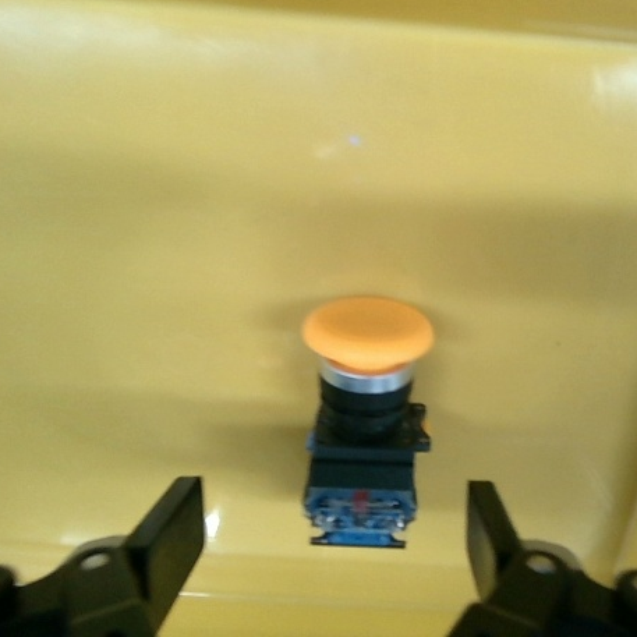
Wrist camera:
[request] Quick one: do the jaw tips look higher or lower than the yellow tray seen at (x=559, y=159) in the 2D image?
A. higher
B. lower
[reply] B
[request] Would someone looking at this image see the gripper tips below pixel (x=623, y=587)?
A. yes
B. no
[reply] B
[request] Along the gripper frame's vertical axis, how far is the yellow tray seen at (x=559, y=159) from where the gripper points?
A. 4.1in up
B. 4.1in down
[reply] A
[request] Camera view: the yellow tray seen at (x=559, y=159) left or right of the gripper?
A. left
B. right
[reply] B
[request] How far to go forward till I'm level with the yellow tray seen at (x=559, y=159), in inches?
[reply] 0.4in.
